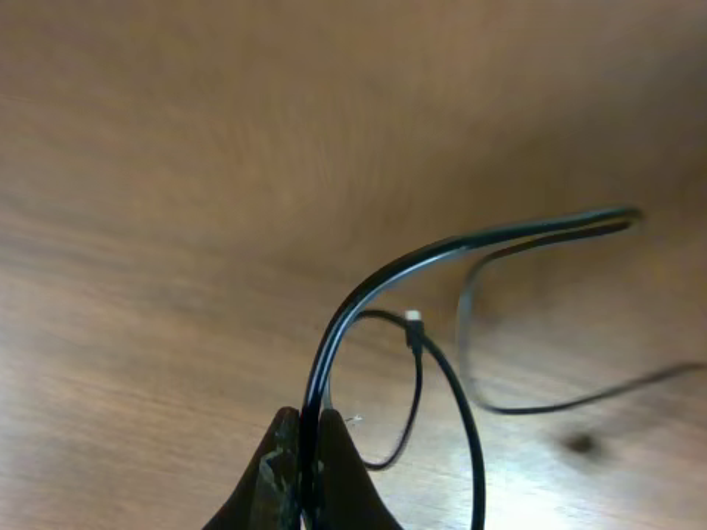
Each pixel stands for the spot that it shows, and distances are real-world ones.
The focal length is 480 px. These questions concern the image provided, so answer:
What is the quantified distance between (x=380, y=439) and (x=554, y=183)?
0.683ft

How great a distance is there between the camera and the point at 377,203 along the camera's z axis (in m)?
0.309

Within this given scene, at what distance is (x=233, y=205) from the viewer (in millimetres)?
294

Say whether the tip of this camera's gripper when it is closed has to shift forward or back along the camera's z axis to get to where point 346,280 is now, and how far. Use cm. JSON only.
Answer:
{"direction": "forward", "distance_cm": 21.7}

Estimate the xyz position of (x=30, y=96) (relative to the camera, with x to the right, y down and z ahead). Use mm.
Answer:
(-191, -100, 268)

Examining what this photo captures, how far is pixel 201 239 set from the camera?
0.963ft

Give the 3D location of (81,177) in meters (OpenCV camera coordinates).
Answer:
(-0.165, -0.053, 0.278)

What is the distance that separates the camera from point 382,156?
1.004 feet

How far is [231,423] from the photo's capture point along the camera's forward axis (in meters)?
0.311

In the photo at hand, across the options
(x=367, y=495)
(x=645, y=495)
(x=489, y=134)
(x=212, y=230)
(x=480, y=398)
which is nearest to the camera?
(x=367, y=495)

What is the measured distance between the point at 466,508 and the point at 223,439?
18.0 centimetres

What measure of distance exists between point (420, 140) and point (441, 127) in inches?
0.62

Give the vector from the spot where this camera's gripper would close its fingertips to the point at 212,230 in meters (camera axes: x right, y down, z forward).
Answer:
(-0.080, -0.056, 0.199)

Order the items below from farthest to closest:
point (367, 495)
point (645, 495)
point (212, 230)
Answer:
1. point (645, 495)
2. point (212, 230)
3. point (367, 495)

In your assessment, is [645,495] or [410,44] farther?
[645,495]

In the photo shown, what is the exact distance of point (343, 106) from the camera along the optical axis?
11.75 inches

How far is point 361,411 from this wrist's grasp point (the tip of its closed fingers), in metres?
0.239

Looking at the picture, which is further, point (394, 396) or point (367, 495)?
point (394, 396)

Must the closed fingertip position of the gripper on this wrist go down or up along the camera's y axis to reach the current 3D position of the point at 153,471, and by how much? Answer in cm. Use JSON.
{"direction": "down", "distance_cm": 10.4}

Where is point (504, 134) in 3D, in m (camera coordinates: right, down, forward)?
(0.097, -0.085, 0.317)

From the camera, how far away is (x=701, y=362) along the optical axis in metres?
0.361

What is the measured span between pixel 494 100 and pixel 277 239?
0.541 ft

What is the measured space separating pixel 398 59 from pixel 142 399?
27.1 cm

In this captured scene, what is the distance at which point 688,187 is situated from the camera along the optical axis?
342 millimetres

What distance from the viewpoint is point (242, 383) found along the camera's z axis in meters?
0.309

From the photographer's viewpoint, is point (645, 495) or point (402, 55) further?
point (645, 495)

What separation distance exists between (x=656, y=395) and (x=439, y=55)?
11.20 inches
